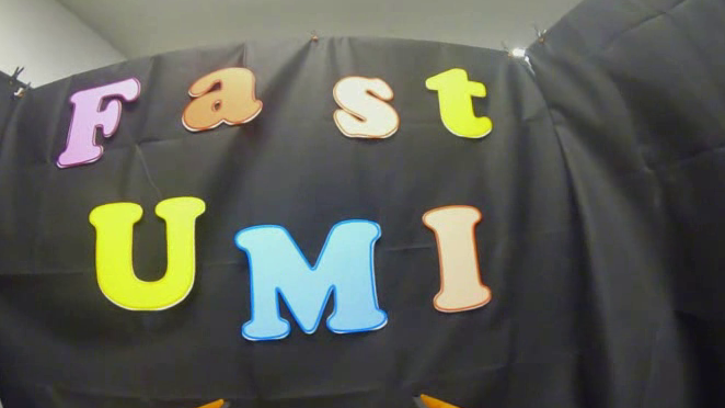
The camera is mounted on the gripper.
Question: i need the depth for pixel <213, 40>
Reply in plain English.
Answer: 226.2 cm from the camera.

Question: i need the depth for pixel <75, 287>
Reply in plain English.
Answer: 68.2 cm from the camera.

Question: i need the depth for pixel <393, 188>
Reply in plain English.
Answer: 91.2 cm from the camera.

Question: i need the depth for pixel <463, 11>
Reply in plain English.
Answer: 210.5 cm from the camera.

